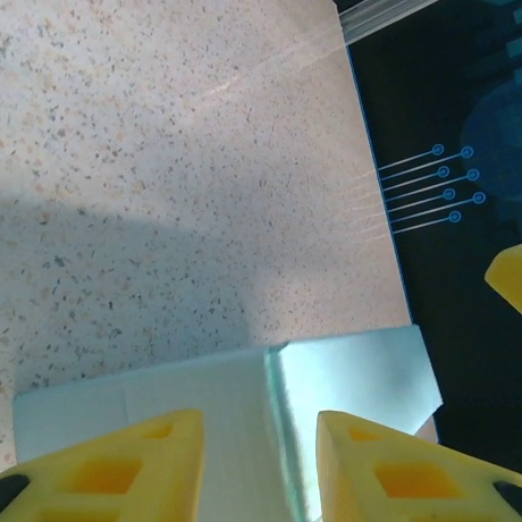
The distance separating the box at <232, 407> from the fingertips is 0.4 in.
